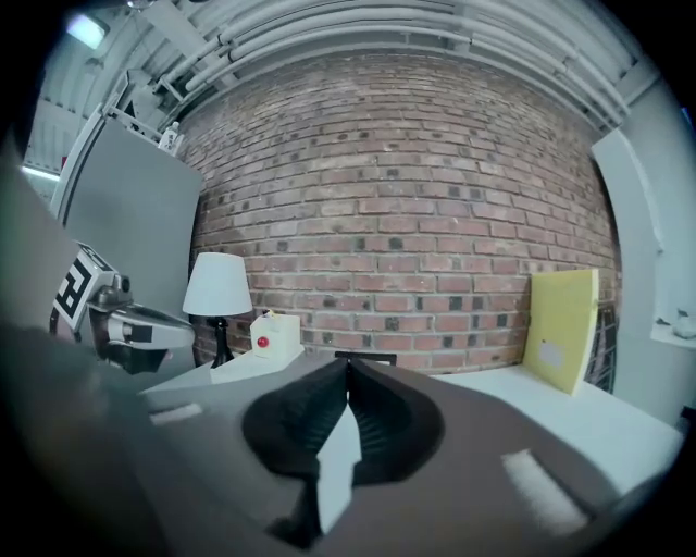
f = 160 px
- Give an estimate of the distance between the spot at pixel (225, 226) and the spot at pixel (479, 341). (Unit: mm) Answer in JSON.
- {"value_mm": 1005}
- How far from the camera would you say the spot at pixel (388, 148) is? (Unit: mm) Answer in JSON.
- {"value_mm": 468}
- What distance is the spot at pixel (435, 361) from the camera at? (Unit: mm) Answer in JSON.
- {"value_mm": 440}
- Give the depth of the spot at pixel (479, 341) relative to the camera. (Unit: mm) Answer in JSON.
- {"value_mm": 420}
- The spot at pixel (225, 226) and the spot at pixel (431, 162): which one is nearer to the camera? Answer in JSON.
- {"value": "spot at pixel (431, 162)"}
- What's the spatial distance between the spot at pixel (388, 148) and the spot at pixel (435, 361)? (Unit: mm) Answer in JSON.
- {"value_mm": 712}
